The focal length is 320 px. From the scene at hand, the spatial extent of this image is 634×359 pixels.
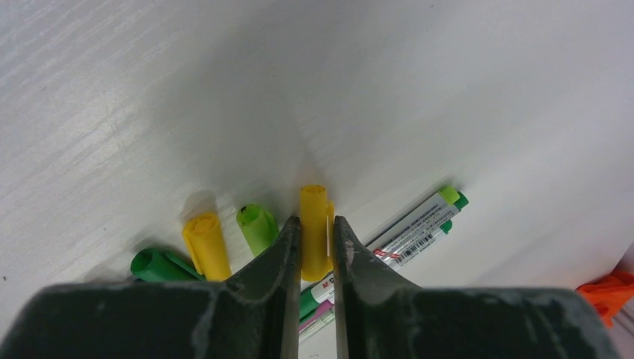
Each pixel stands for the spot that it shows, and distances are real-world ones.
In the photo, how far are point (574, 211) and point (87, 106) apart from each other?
34.7 cm

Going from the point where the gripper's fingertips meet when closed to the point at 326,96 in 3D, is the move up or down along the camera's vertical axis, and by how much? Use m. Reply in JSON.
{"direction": "up", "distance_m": 0.048}

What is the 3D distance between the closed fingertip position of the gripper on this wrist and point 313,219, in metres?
0.02

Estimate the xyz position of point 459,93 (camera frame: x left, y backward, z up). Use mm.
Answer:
(-57, -134, 36)

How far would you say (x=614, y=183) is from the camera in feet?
0.90

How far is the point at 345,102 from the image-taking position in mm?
116

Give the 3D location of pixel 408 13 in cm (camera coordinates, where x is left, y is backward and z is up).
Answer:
(-2.8, -10.3, 5.3)

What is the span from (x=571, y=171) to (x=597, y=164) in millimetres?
27

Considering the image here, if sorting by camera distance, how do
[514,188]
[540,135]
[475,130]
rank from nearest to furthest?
[475,130], [540,135], [514,188]

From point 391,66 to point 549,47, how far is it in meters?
0.08

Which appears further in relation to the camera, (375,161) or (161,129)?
(375,161)

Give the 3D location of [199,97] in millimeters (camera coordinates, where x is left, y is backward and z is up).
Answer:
(36, -96, 25)

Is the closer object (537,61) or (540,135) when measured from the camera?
(537,61)

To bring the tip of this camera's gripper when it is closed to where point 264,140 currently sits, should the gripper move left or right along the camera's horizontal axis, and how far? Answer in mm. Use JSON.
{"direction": "left", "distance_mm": 18}

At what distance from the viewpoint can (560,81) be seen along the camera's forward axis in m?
0.15

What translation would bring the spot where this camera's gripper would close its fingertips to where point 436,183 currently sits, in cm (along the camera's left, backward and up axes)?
(-6.3, -2.2, 1.7)

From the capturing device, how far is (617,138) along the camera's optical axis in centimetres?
21.9

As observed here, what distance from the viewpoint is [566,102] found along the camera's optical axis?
0.17 m

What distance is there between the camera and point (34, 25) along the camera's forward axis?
71mm

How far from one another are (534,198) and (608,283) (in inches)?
18.01

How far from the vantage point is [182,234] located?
0.12 metres

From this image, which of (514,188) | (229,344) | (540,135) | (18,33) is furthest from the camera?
(514,188)

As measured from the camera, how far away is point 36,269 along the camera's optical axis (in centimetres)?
11.3

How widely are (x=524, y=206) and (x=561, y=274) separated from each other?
27.0cm

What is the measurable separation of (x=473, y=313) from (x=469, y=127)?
0.14 metres

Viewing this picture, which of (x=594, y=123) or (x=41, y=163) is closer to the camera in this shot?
(x=41, y=163)

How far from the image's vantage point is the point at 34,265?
112 mm
